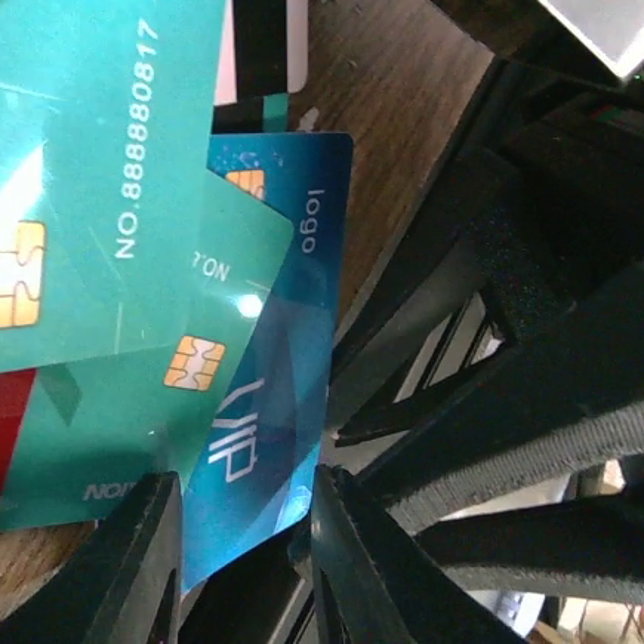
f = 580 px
[INFO] lateral and vertical fingertip move to the teal plastic card at 110,421 (inches): left by 0.8 / up by 0.7
[INFO] depth to the teal plastic card at 110,421 (inches): 3.3
